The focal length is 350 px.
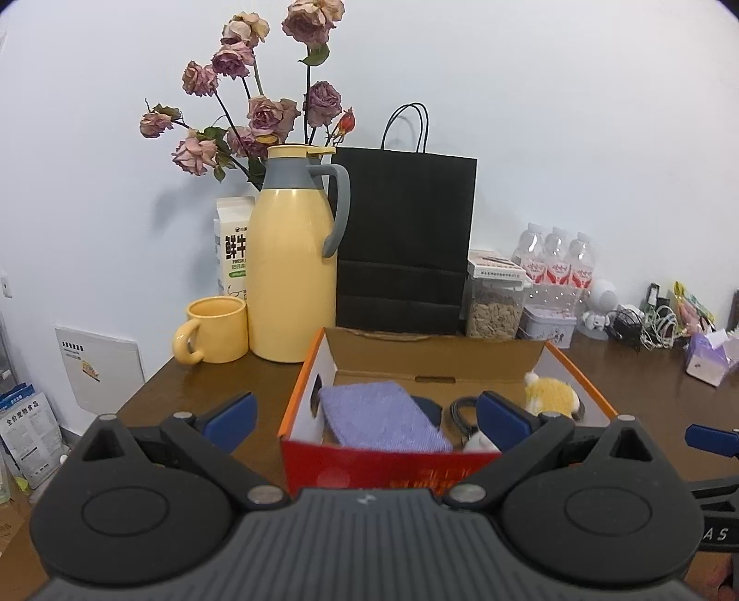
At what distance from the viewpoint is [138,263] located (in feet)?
2.456

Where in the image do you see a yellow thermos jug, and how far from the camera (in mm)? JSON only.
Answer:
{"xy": [293, 259], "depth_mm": 458}

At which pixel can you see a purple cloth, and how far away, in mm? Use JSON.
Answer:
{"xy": [383, 416], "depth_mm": 345}

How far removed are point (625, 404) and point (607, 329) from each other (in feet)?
1.107

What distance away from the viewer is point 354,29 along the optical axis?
551 mm

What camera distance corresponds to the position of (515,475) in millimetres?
65

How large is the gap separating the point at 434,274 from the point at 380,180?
19.2 cm

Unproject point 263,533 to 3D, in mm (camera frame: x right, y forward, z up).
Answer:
(-18, 47, -38)

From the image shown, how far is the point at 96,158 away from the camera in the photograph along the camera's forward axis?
659mm

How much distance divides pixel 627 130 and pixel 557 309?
0.495 m

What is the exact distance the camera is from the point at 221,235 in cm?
52.5

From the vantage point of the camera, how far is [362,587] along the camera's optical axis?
3.7cm

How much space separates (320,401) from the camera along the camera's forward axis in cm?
37.2

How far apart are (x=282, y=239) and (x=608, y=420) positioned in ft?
1.497

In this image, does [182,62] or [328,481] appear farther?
[182,62]

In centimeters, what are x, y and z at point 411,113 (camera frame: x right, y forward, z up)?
(8.9, 61.1, 39.4)

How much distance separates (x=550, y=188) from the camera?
640mm

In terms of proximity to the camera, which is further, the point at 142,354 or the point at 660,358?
the point at 142,354

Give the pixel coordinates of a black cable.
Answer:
[462, 411]

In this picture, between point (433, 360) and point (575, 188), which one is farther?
point (575, 188)
